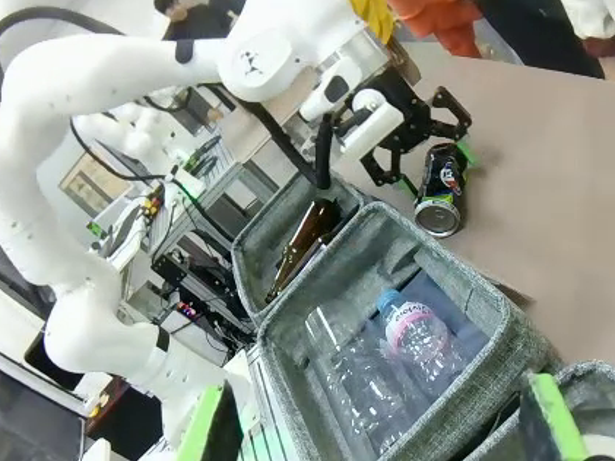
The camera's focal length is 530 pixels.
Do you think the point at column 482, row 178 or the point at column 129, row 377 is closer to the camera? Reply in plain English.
The point at column 482, row 178, I think.

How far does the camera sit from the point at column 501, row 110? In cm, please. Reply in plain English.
74.2 cm from the camera.

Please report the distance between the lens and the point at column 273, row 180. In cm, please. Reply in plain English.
Close to 246.6 cm.

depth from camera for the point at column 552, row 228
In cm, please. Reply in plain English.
It's 51.7 cm away.

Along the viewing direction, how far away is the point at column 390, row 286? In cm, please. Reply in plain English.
Its depth is about 62.2 cm.

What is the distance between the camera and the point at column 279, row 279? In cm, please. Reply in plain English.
Depth: 81.6 cm.

